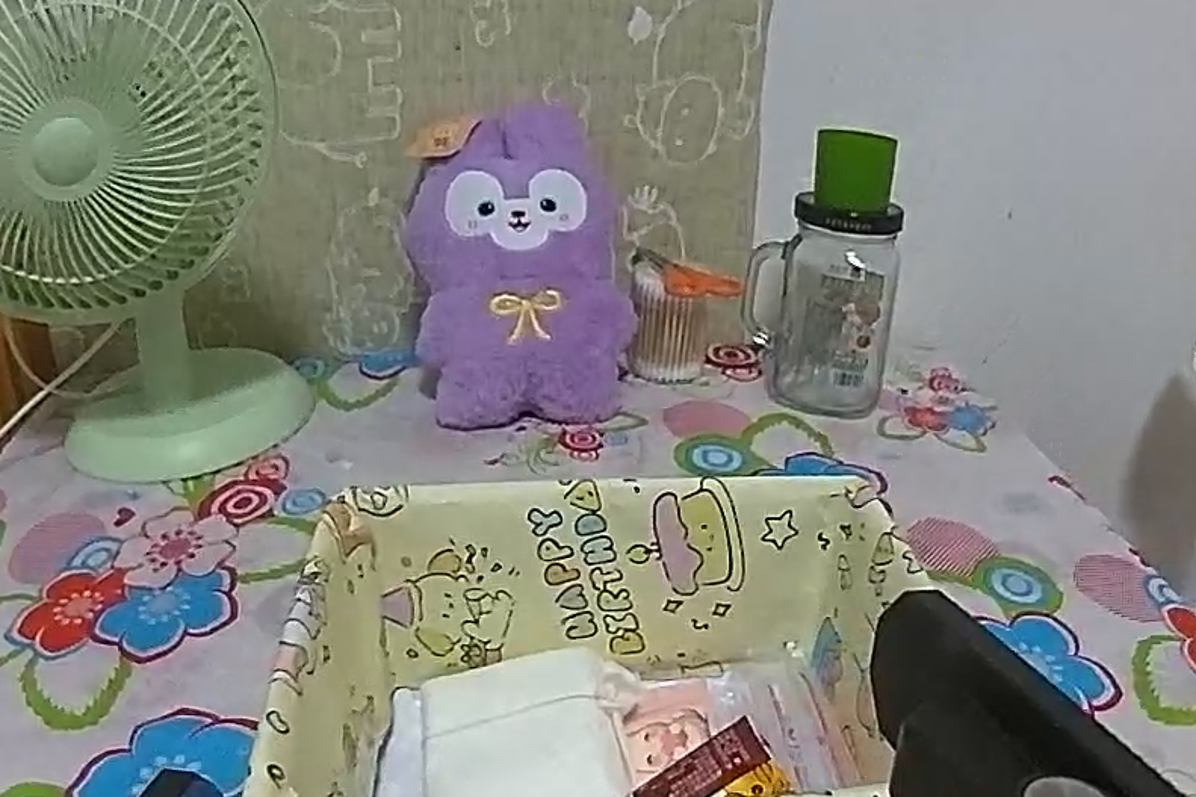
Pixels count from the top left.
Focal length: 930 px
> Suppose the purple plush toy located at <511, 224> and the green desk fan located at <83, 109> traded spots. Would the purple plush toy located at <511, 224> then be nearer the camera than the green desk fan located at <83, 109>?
yes
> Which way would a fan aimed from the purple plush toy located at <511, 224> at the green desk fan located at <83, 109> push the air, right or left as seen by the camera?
left
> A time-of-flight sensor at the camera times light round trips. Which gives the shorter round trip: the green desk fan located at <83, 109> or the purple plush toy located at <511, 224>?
the green desk fan
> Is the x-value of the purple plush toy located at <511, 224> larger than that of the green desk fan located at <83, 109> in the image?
yes
